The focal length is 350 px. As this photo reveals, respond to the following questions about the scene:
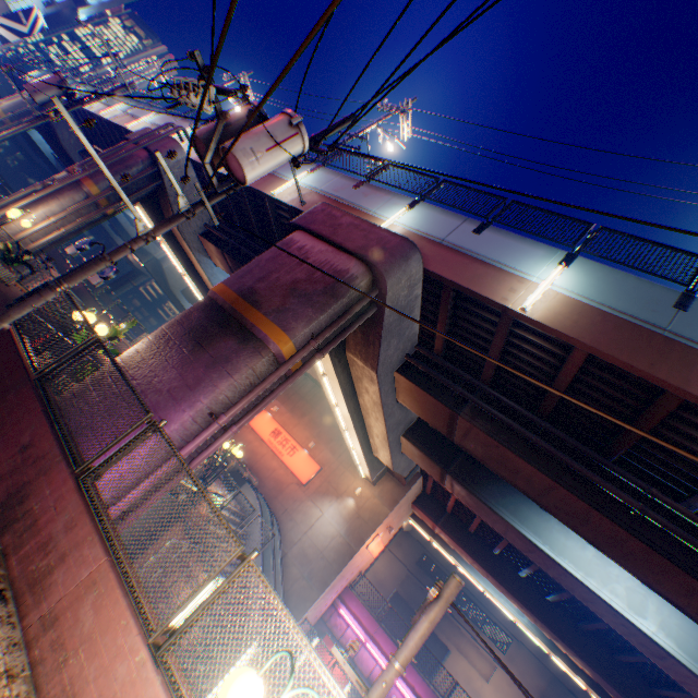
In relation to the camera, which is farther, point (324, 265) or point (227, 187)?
point (324, 265)

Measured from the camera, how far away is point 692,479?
8000 mm

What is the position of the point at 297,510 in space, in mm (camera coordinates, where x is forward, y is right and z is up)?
(22234, -3300, -10318)

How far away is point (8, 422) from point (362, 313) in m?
7.29

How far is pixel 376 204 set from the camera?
11922 mm

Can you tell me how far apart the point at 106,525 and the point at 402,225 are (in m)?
10.2

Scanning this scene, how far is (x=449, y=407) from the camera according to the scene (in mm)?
10797

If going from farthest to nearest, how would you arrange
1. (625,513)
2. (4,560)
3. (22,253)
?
(22,253)
(625,513)
(4,560)

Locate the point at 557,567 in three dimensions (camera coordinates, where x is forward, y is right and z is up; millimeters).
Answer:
(12797, 7658, -8018)

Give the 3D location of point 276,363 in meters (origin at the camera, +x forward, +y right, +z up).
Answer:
(8.30, -1.73, -0.35)

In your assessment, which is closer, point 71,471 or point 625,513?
point 71,471

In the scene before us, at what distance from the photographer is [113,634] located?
3641 mm

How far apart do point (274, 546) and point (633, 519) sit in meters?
16.8

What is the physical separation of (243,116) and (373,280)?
463 cm

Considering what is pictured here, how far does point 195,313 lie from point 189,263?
13937 millimetres

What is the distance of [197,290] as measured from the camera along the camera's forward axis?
2275 cm

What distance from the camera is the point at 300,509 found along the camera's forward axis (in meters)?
22.2

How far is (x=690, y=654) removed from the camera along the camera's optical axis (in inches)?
417

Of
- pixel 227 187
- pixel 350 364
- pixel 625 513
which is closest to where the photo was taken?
pixel 227 187

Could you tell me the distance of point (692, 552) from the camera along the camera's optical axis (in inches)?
308

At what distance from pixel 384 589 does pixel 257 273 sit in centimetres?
4253

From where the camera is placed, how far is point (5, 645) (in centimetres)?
357
